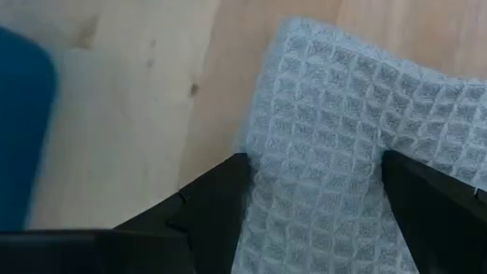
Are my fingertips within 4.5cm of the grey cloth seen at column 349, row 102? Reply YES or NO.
YES.
